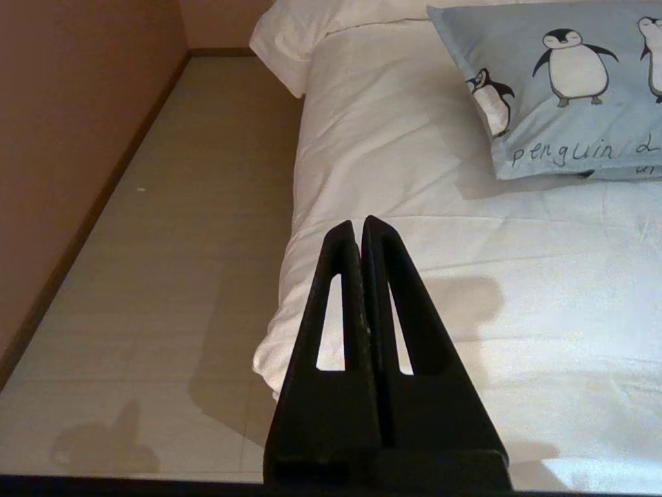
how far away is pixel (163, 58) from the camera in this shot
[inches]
76.2
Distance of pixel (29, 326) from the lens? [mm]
1072
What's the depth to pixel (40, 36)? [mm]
1122
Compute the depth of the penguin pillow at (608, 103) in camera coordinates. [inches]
19.3
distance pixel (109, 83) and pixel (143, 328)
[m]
0.880
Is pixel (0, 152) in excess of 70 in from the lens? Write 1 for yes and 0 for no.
0
